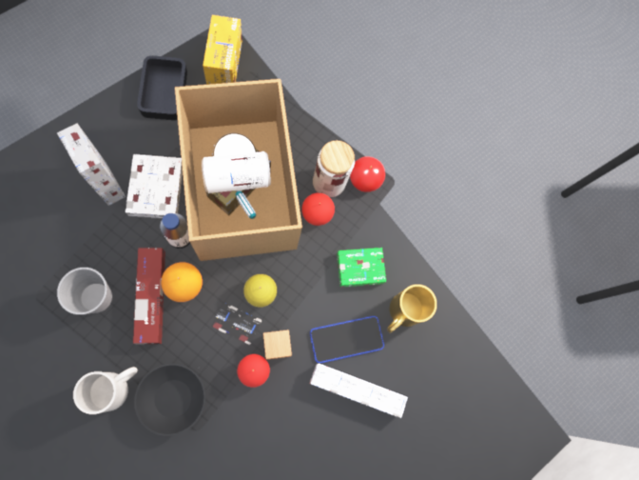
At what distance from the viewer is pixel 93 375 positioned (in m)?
1.005

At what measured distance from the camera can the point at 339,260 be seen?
113.3 cm

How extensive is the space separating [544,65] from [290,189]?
4.860ft

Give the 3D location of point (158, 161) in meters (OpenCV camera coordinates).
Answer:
(-0.336, -0.164, 1.150)

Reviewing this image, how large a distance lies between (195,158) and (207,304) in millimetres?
315

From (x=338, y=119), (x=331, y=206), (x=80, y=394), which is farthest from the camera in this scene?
(x=338, y=119)

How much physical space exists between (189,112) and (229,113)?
82 mm

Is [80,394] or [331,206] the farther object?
[331,206]

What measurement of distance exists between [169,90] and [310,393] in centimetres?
71.9

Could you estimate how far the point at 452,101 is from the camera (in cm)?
201.0

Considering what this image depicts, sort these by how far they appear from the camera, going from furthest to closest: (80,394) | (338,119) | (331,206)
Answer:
1. (338,119)
2. (331,206)
3. (80,394)

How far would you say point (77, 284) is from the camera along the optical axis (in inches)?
41.78

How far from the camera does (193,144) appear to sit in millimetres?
1191

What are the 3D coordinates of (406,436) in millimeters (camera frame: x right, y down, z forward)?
(172, 389, 1087)

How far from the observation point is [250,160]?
40.00 inches

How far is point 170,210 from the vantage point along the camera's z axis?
1127mm

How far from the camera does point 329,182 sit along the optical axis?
3.614 feet

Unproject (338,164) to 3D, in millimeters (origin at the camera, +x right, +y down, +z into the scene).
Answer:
(37, -145, 1056)

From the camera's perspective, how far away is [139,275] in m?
1.077

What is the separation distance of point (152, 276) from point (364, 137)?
1079mm

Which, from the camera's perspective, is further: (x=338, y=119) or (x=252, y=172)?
(x=338, y=119)

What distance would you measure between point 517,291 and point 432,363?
0.852 metres
